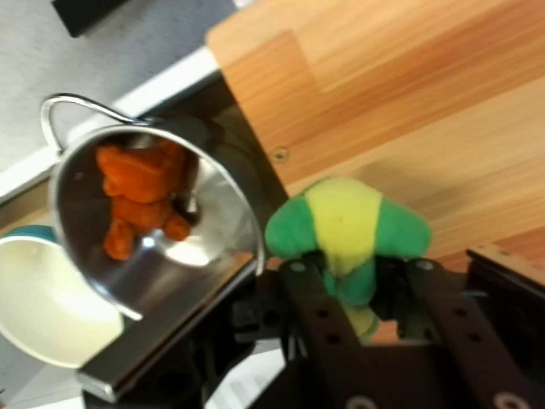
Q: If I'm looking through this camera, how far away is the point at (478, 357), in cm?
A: Approximately 7.9 centimeters.
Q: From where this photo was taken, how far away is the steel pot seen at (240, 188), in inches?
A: Approximately 8.2 inches.
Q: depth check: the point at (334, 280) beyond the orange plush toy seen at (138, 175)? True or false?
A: False.
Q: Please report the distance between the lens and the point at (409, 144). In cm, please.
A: Approximately 18.0 centimeters.
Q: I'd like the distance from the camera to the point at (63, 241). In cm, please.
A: Approximately 25.8 centimeters.
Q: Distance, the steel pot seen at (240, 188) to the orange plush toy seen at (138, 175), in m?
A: Approximately 0.071 meters.
